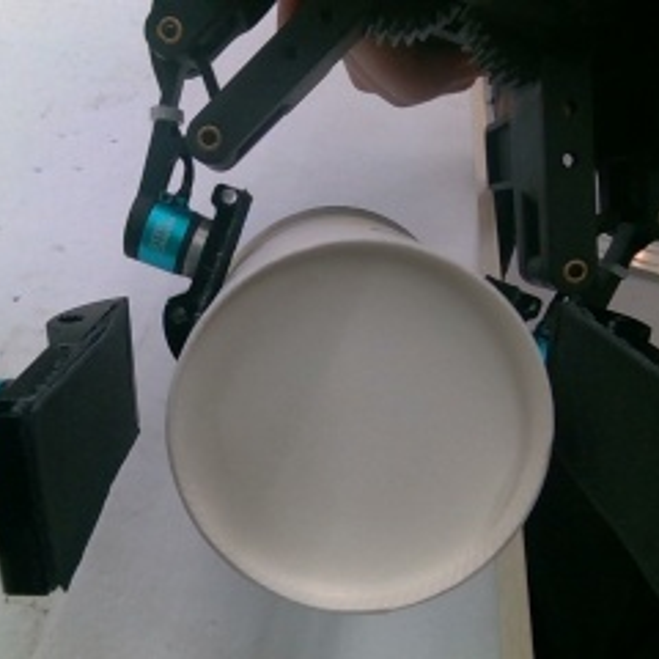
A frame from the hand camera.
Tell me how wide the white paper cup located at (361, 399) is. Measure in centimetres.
4.7 cm

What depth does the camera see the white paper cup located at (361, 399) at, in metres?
0.074 m

